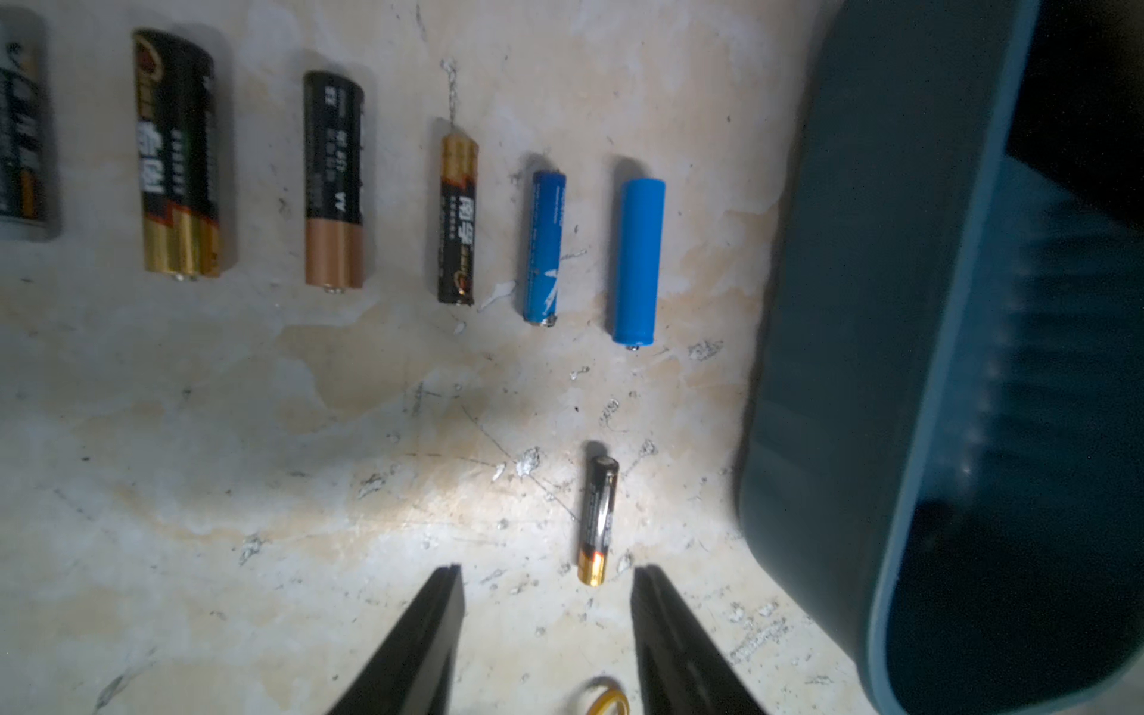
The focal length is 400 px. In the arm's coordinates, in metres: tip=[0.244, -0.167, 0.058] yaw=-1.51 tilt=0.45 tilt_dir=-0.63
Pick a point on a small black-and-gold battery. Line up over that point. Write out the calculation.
Small black-and-gold battery: at (597, 516)
Where the gripper would land: (520, 495)
Error right in the picture ≈ 0.026 m
Error up in the picture ≈ -0.007 m
Picture right, in the arm's axes = (cos(yaw), sin(yaw)) = (cos(-1.51), sin(-1.51)) = (0.061, -0.998)
Picture up, in the arm's axes = (-sin(yaw), cos(yaw)) = (0.998, 0.061)
Move = error right × picture right + error up × picture up = 0.026 × (0.061, -0.998) + (-0.007) × (0.998, 0.061) = (-0.005, -0.026) m
Goal = tip + move = (0.244, -0.167) + (-0.005, -0.026) = (0.239, -0.193) m
Distance to move = √((-0.005)² + (-0.026)²) = 0.026 m
Already lined up (within 0.02 m)? 0.026 ≥ 0.02, so no
